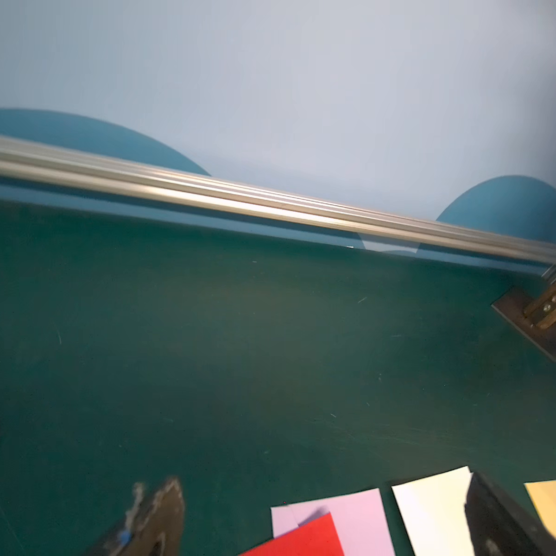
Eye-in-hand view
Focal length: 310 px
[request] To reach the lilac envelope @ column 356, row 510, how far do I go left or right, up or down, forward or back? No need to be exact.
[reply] 3 centimetres right, 21 centimetres down, 12 centimetres forward
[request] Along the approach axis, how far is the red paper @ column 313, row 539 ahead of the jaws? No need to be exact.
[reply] About 9 centimetres
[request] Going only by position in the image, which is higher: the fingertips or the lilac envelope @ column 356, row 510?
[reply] The fingertips
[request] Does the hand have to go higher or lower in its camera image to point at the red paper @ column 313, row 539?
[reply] Down
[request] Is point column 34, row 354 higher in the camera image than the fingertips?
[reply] Yes
